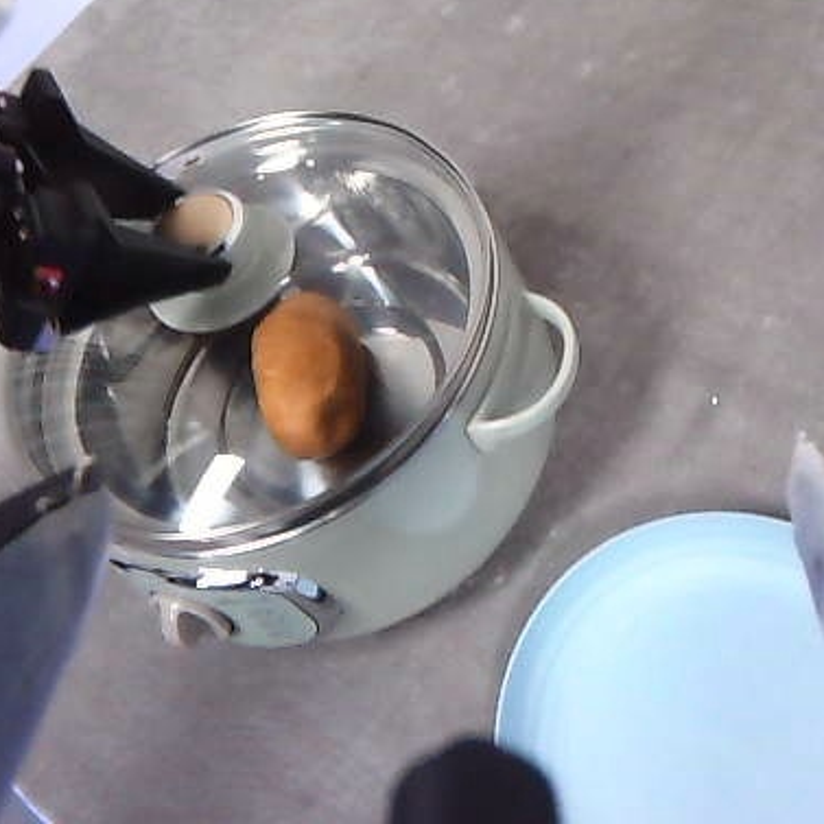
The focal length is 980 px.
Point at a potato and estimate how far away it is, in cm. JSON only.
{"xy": [307, 352], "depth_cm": 48.1}
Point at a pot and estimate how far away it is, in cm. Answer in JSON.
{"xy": [254, 545], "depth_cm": 39.9}
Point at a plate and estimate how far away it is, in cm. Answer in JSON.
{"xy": [672, 691], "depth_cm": 44.4}
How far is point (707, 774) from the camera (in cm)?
42.2
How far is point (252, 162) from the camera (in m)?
0.532
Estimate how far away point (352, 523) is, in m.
0.403
